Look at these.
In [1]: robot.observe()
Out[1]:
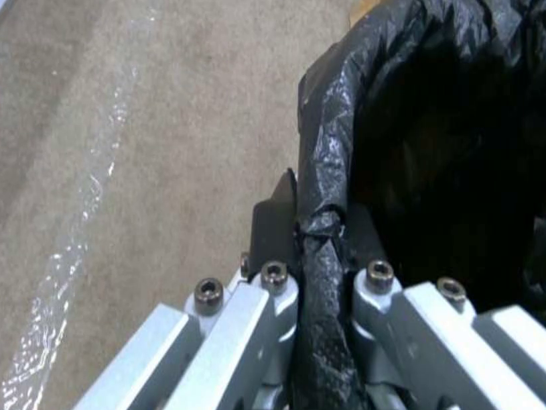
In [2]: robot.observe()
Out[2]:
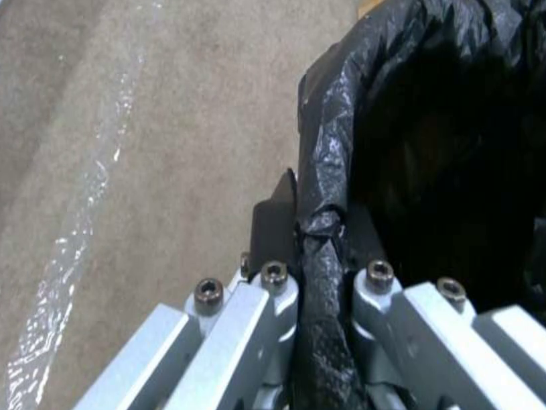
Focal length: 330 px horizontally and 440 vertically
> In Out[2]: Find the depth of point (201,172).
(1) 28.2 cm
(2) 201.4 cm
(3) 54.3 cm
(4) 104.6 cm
3
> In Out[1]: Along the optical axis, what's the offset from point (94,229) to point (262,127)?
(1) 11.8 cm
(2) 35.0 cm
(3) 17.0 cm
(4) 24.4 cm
1
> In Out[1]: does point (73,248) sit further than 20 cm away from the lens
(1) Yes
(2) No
1
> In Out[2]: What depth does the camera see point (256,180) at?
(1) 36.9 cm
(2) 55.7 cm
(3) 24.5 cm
2
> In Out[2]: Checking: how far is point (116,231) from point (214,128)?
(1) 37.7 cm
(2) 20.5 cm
2
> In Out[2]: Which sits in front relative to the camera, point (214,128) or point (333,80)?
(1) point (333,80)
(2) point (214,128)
1
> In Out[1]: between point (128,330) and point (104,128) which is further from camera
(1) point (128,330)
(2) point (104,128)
2
